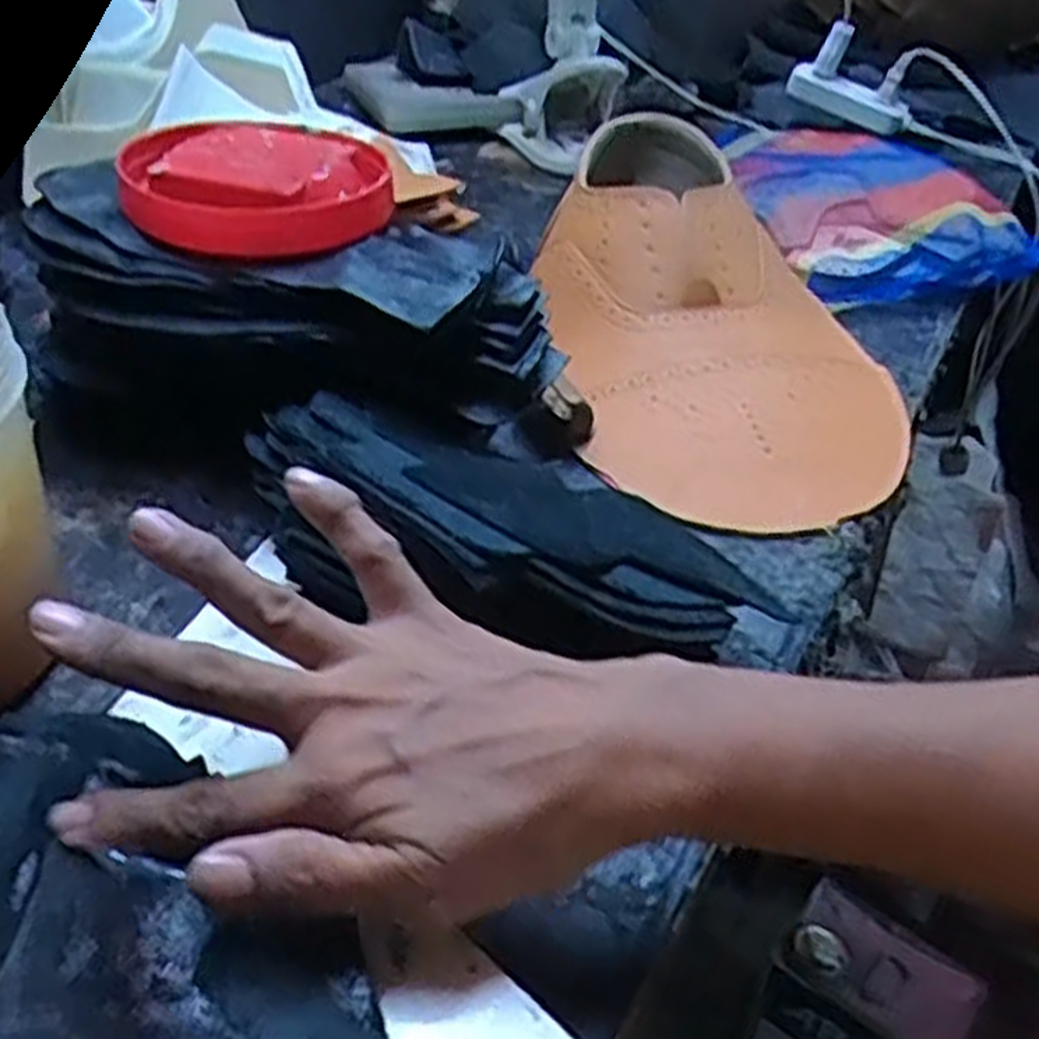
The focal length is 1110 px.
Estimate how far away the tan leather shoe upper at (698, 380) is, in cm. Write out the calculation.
Edges: (572, 185), (849, 519)
Real size: about 22.2 cm
Apparent size = sqrt((849 - 572)^2 + (519 - 185)^2) = 434 px
Distance = focal length * real size / apparent size = 1110 * 22.2 / 434 = 56.8 cm
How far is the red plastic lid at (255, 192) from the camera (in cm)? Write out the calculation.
Edges: (117, 192), (393, 192)
Real size: about 12.4 cm
Apparent size = 393 - 117 = 276 px
Distance = focal length * real size / apparent size = 1110 * 12.4 / 276 = 49.9 cm
